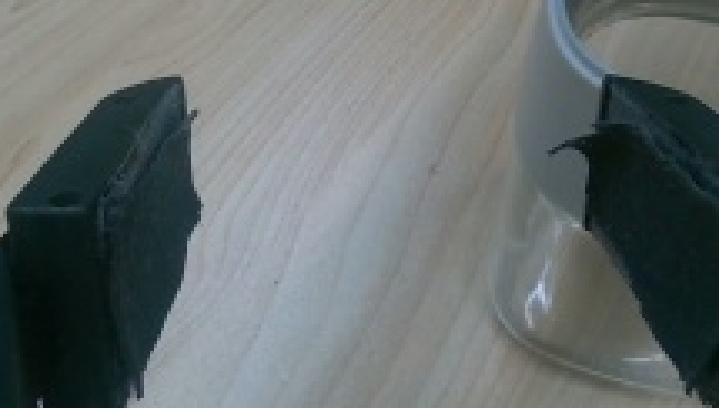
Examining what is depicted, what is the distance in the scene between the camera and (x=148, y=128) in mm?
91

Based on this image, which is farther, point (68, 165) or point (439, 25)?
point (439, 25)

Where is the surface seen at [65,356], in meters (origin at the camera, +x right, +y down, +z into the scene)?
(-0.032, 0.016, 0.078)

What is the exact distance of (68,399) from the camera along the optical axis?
0.265 ft

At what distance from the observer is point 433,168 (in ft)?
0.784

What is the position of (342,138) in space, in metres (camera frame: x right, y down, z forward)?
(-0.006, -0.023, 0.246)

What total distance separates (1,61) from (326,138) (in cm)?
13.2

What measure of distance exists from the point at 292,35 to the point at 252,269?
0.101 meters

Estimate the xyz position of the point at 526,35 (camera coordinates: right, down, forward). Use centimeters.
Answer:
(6.3, -6.4, 27.2)

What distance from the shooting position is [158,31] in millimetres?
278

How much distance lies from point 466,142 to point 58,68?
6.08 inches

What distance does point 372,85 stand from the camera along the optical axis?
0.851 ft

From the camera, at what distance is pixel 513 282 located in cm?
21.5

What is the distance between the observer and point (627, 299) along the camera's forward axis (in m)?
0.211

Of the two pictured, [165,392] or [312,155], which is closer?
[165,392]

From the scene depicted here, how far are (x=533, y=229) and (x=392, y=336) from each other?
56 mm

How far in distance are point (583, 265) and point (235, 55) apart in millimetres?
145

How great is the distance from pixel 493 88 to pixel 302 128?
6.9cm

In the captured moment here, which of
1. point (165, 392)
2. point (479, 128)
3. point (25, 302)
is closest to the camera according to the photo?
point (25, 302)

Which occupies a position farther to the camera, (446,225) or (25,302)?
(446,225)

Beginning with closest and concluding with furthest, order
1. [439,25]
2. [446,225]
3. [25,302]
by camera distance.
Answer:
[25,302] → [446,225] → [439,25]

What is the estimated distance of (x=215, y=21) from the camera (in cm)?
28.0

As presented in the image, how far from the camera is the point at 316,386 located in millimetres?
200
